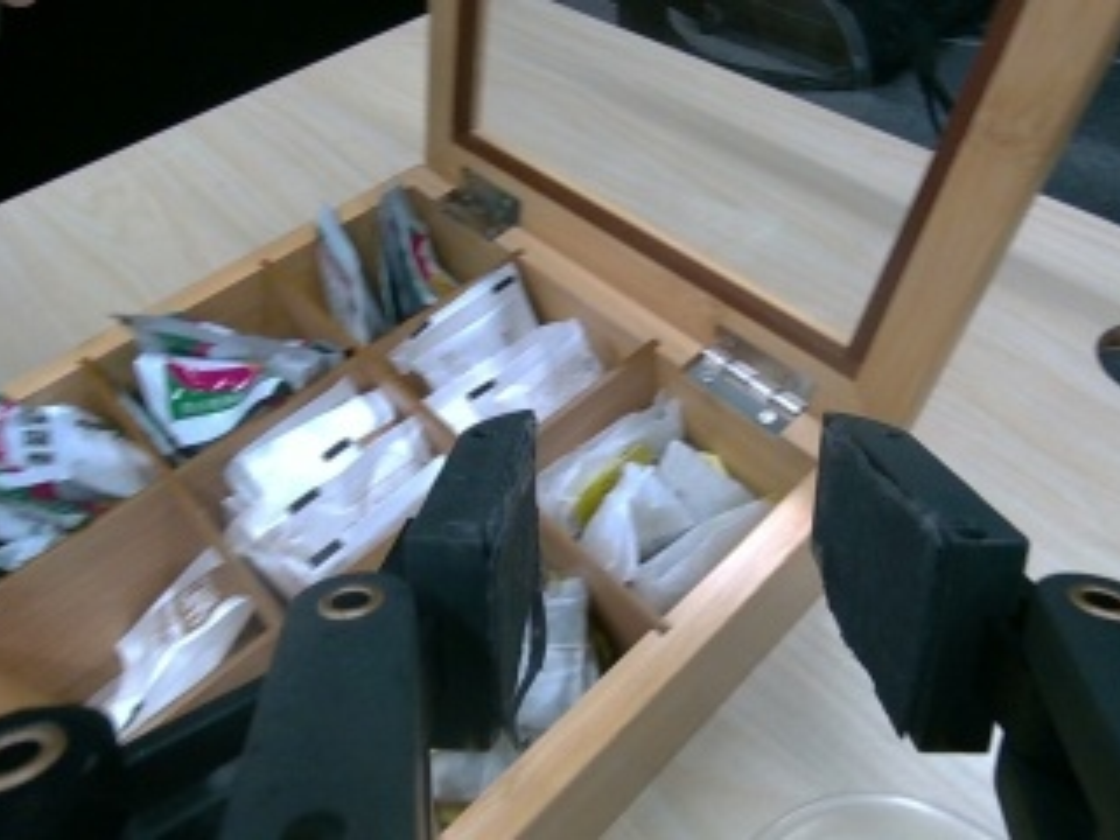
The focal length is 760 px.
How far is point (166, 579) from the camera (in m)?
0.245
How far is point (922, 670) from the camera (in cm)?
7.4
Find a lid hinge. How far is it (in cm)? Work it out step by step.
Pixel: (733, 369)
Edge pixels: (700, 353), (800, 411)
Apparent size = sqrt((800 - 700)^2 + (411 - 353)^2) = 116 px
Physical size: about 3.8 cm
Distance from the camera = focal length * physical size / apparent size = 760 * 3.8 / 116 = 24.9 cm
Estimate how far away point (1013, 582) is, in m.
0.071
